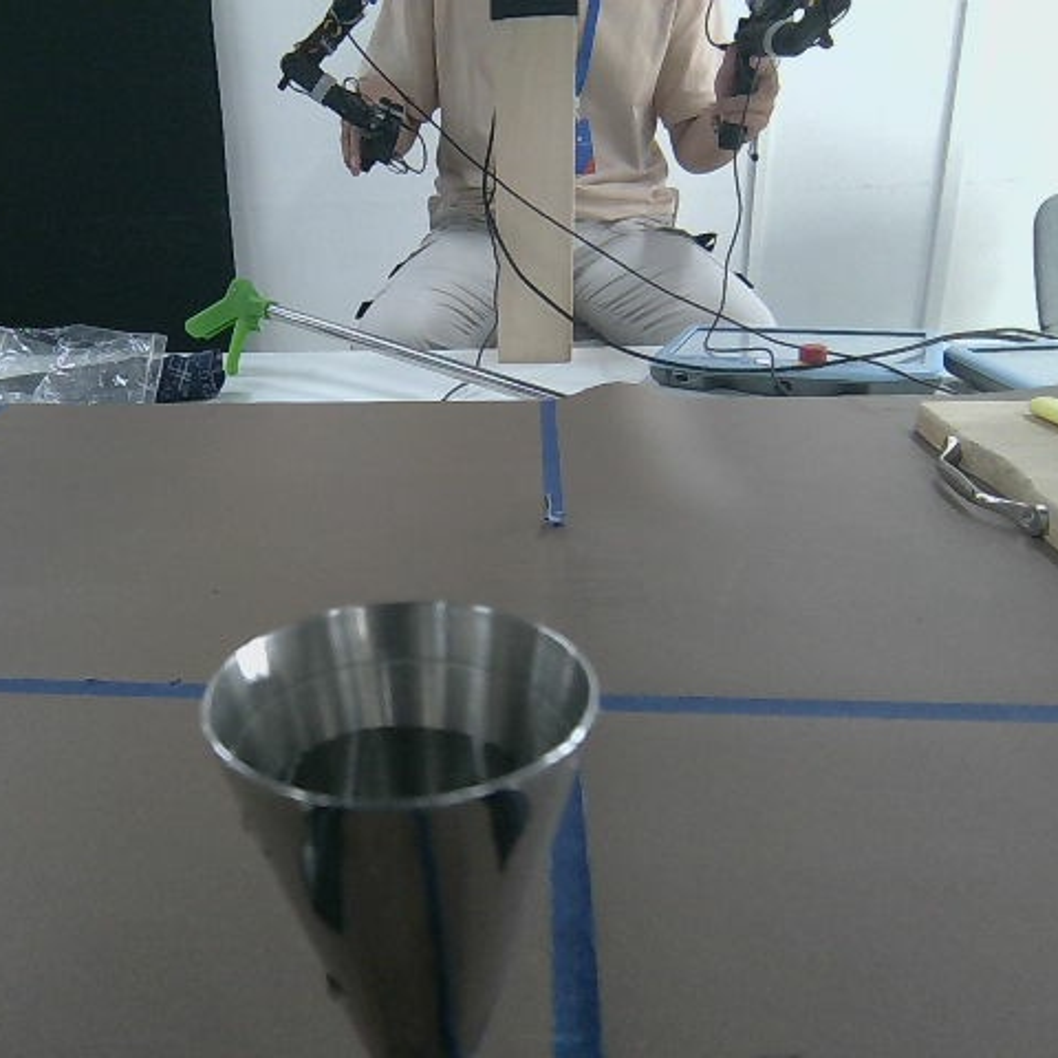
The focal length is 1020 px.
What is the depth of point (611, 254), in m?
1.604
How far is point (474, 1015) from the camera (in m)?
0.141
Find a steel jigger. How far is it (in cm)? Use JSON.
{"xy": [400, 739], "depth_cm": 14.7}
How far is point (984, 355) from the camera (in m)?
1.093
